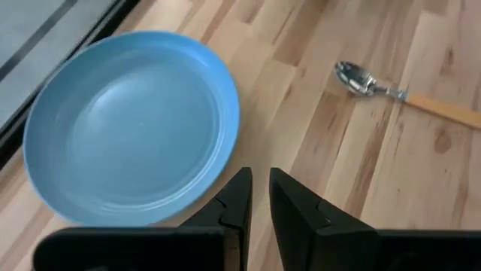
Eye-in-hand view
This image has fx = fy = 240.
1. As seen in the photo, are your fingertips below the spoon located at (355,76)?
Yes
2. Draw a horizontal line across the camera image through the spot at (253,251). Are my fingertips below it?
No
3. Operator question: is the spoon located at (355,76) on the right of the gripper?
Yes
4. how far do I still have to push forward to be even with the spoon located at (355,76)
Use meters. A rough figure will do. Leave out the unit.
0.22
